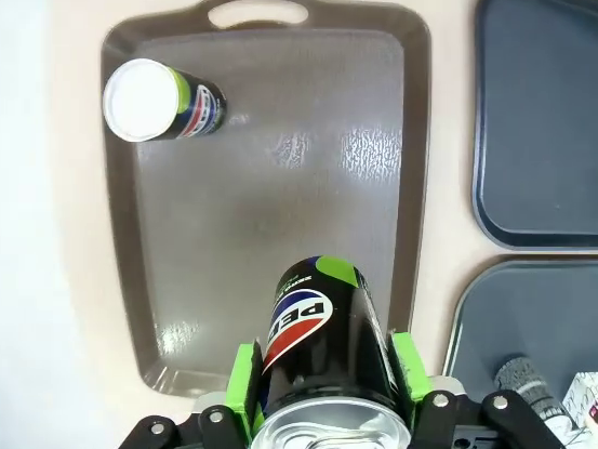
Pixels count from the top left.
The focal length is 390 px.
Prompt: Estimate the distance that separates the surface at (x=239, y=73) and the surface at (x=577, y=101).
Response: My estimate is 12.8 inches.

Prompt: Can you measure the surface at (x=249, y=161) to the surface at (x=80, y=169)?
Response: My estimate is 7.1 inches.

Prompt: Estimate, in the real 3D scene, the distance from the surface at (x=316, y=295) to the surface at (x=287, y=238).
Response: approx 8.4 inches

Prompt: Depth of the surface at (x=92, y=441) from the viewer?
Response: 19.2 inches or so.

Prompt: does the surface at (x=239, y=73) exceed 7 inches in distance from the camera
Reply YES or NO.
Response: YES

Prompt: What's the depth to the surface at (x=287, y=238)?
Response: The camera is 14.2 inches from the surface at (x=287, y=238).

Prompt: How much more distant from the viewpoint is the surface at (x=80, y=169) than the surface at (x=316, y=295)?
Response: Estimated 8.3 inches.

